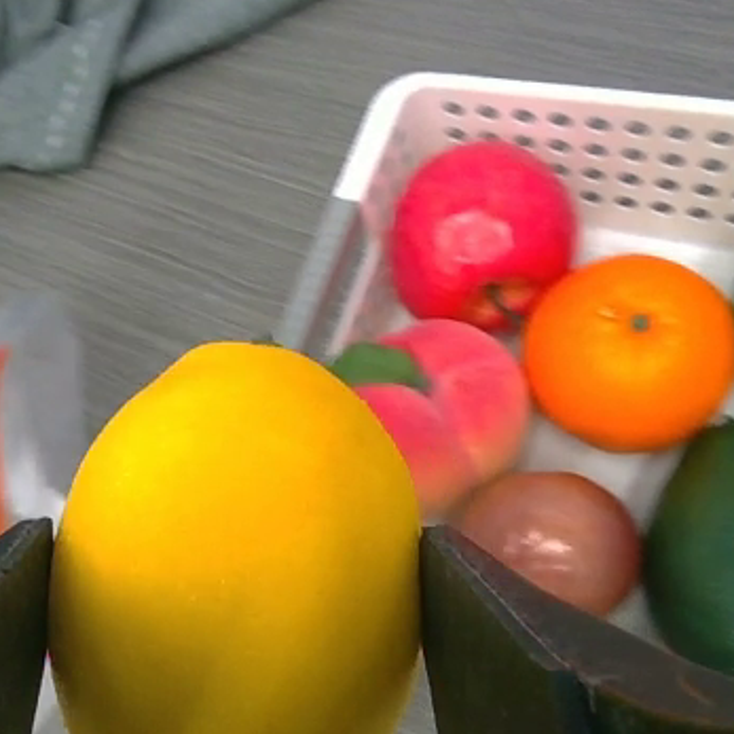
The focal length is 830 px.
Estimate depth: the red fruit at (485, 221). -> ~32.5 centimeters.
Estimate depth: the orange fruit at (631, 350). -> ~29.3 centimeters.
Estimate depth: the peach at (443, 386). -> ~31.9 centimeters.
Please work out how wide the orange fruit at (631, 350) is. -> ~7.4 centimeters.
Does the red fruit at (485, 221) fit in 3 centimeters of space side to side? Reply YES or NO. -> NO.
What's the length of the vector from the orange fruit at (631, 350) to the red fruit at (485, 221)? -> ~7.6 centimeters.
